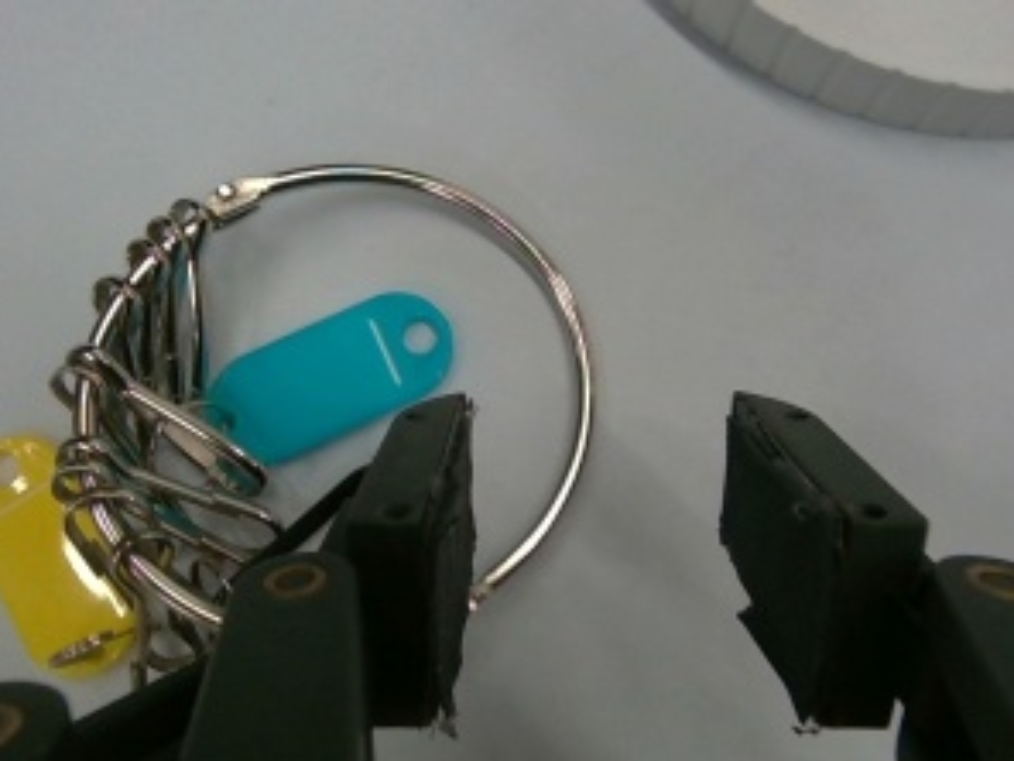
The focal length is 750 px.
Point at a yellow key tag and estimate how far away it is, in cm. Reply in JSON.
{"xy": [70, 615], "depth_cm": 13.2}
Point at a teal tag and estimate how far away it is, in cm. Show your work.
Pixel: (354, 368)
Opposite edges: (227, 425), (445, 326)
Size in pixels = √((445 − 227)² + (425 − 326)²) = 239 px
Actual size ≈ 4.4 cm
Distance from the camera = focal length × actual size / size in pixels = 750 × 4.4 / 239 = 13.8 cm
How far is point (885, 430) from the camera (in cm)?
14.2
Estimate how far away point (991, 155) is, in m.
0.149
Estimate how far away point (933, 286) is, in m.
0.145
